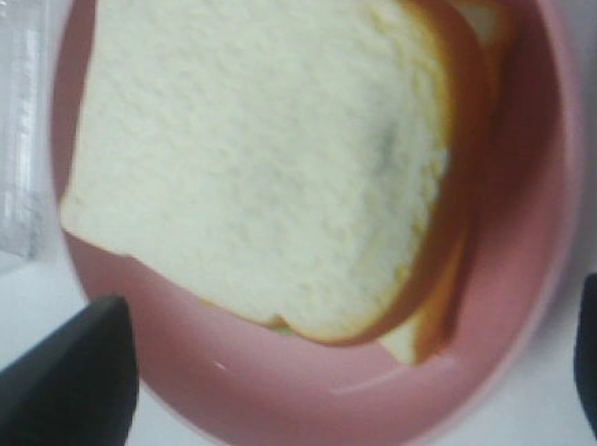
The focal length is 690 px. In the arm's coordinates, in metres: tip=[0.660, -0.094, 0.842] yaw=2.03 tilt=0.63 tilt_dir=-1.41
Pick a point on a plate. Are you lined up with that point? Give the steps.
Plate: pixel (288, 401)
Spot straight below the gripper: (517, 221)
Error right in the image: about -0.077 m
Error up in the image: about -0.078 m
Image right, in the arm's axes = (cos(yaw), sin(yaw)) = (cos(2.03), sin(2.03)) = (-0.443, 0.896)
Image up, in the arm's axes = (-sin(yaw), cos(yaw)) = (-0.896, -0.443)
Move = error right * image right + error up * image up = -0.077 * (-0.443, 0.896) + (-0.078) * (-0.896, -0.443) = (0.104, -0.034) m
Target = tip + move = (0.660, -0.094) + (0.104, -0.034) = (0.764, -0.128) m
Distance to move = sqrt(0.104^2 + (-0.034)^2) = 0.109 m
Lined up (within 0.02 m)? 0.109 >= 0.02, so no
